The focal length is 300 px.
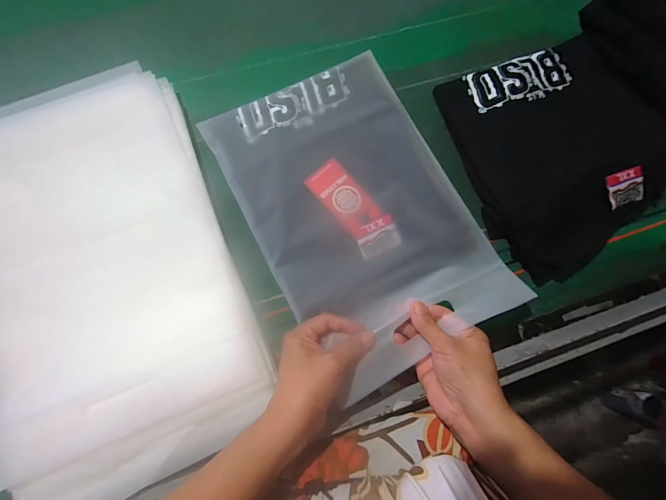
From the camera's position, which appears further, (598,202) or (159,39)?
(159,39)

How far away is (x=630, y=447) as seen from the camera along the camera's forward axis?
1101mm

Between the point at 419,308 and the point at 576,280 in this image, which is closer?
the point at 419,308

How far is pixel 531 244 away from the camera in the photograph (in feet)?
1.143

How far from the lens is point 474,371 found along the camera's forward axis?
263 millimetres

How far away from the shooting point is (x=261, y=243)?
1.134 ft

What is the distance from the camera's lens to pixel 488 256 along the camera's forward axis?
35.1cm

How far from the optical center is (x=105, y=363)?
0.991 ft

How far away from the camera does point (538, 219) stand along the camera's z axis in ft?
1.120

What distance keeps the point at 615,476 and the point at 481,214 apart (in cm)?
140.5

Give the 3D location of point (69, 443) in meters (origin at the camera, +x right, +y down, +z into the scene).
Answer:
(-0.249, 0.183, 0.282)

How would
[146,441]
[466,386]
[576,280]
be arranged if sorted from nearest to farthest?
1. [466,386]
2. [146,441]
3. [576,280]

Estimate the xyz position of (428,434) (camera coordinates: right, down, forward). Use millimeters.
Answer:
(98, 191, 308)

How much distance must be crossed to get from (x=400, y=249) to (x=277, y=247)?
0.140 meters

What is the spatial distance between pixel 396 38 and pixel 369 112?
140mm

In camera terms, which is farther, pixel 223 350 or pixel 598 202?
pixel 598 202

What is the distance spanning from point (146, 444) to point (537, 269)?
1.540 ft

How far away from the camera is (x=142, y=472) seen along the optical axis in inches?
11.75

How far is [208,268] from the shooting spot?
0.336 m

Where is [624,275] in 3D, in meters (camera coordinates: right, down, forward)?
(0.376, 0.032, 0.384)

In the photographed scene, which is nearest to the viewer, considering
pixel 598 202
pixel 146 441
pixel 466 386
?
pixel 466 386

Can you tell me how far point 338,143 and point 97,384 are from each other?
362 mm

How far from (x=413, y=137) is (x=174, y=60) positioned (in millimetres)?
330
